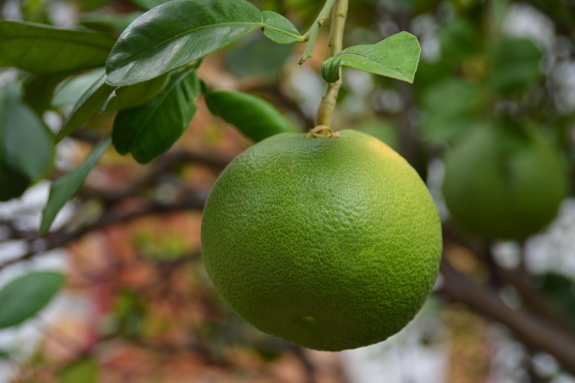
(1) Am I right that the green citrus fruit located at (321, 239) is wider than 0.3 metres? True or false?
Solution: false
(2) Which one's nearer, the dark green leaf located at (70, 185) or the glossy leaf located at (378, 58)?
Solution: the glossy leaf
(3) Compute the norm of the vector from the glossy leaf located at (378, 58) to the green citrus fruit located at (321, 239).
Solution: 0.103 metres
